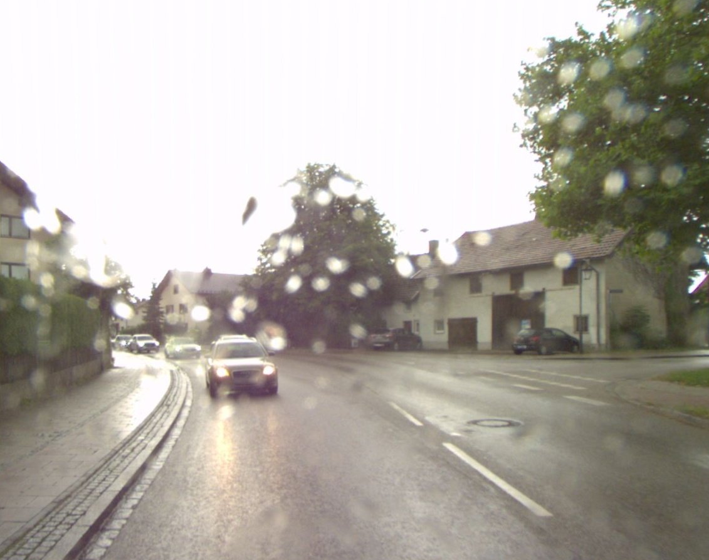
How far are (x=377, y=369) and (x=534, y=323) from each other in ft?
54.9

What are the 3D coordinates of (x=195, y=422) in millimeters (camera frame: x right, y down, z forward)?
(-3098, 2710, 10366)

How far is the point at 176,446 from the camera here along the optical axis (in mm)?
8177

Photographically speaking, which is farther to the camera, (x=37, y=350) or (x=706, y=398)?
(x=706, y=398)

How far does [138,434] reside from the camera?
27.7 ft

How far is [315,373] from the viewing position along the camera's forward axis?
72.8 feet

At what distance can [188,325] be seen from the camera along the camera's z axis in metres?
68.2

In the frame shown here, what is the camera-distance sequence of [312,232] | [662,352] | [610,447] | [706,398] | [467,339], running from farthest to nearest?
1. [312,232]
2. [467,339]
3. [662,352]
4. [706,398]
5. [610,447]

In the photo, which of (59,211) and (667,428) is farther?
(59,211)

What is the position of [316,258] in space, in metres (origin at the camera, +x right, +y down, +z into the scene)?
(-3.29, -1.60, 43.60)

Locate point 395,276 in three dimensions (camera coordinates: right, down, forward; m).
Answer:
(2.90, -0.15, 49.70)

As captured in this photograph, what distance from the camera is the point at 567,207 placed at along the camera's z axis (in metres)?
13.9

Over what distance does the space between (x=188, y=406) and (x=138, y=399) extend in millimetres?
1317

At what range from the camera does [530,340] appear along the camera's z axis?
103 feet

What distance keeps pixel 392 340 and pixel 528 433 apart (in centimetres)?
3010

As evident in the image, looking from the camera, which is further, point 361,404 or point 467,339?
point 467,339

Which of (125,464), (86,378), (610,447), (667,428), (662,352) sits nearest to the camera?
(125,464)

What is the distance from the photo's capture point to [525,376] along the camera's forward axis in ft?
61.8

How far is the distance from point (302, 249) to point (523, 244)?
14.9 m

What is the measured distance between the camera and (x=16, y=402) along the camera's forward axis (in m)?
10.1

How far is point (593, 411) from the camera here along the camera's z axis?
11026 millimetres

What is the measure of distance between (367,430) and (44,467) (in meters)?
5.03

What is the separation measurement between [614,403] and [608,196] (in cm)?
423
